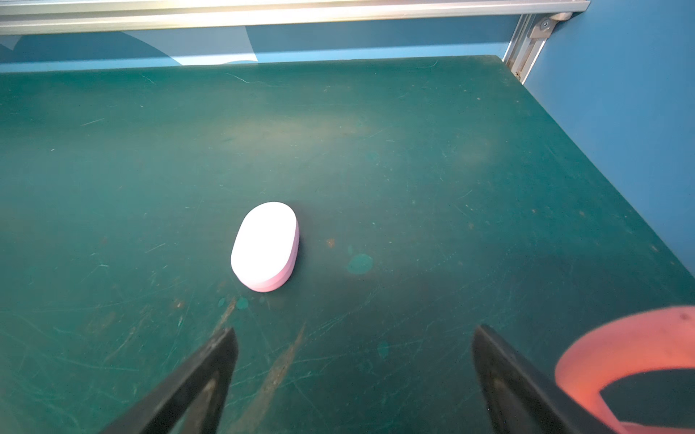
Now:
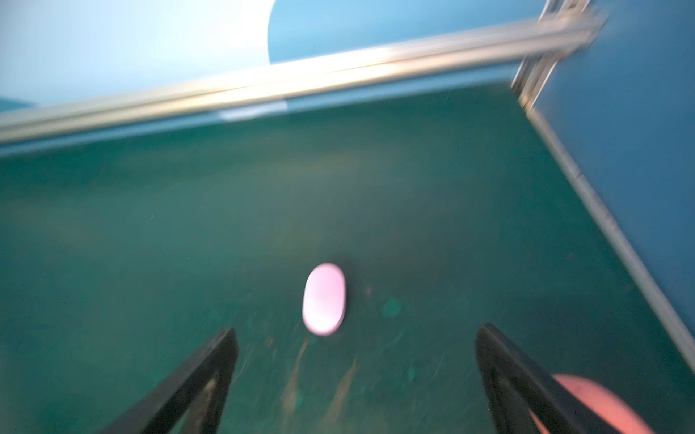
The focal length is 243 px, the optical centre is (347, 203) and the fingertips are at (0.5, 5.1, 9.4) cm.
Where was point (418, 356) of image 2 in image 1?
[393, 327]
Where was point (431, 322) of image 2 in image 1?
[412, 284]
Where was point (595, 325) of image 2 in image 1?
[624, 288]
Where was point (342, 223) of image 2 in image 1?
[304, 167]
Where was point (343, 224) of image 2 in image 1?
[305, 168]
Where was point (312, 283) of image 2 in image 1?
[250, 221]
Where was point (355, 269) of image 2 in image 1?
[314, 217]
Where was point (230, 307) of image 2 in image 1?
[128, 259]
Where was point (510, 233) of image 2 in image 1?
[509, 187]
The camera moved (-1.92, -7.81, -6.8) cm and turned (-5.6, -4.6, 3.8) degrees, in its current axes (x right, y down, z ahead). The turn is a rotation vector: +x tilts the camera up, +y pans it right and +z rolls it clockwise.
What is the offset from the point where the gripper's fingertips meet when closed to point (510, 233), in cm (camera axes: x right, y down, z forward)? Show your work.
Same point in image 1: (509, 187)
Lens distortion: small
With the camera's turn undone = (509, 187) rotated by (5.6, 4.6, -3.8) degrees = (539, 149)
Shift in y = 149 - 233 = -84 px
Pixels from centre = 149 - 203 = -54 px
Depth = (focal length × move down - pixels from centre × move ahead) / shift = (243 × (-7.81) - (-54) × (-6.8)) / (-84) = (-1897.83 - 367.2) / (-84) = -2265.03 / (-84) = 27.0 cm
Right of the camera ≈ 18.0 cm
Down from the camera ≈ 3.2 cm
Offset = (right, down, depth) - fingertips = (18.0, 3.2, 27.0) - (0.5, 5.1, 9.4) = (17.5, -1.9, 17.6) cm
Would closing now pinch that exact spot? no
